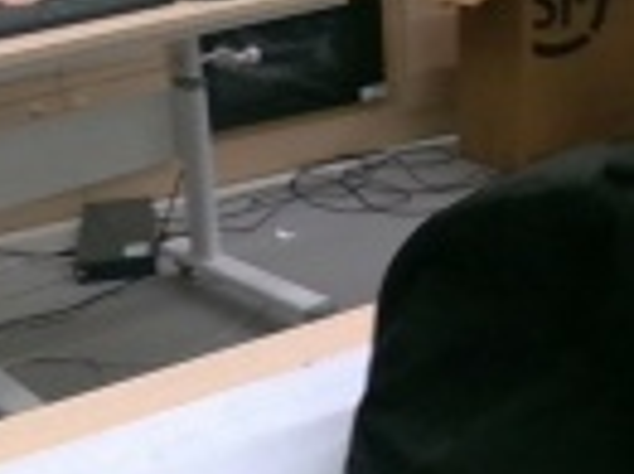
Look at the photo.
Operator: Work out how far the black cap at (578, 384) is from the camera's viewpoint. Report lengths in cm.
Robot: 34.0 cm.
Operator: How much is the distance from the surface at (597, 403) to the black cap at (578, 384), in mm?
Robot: 9 mm.
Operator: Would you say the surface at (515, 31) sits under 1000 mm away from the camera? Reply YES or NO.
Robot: NO.
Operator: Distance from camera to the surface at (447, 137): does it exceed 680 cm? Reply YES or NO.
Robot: NO.
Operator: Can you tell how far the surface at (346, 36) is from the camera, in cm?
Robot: 287.2 cm.
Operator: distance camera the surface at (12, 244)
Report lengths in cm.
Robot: 248.6 cm.
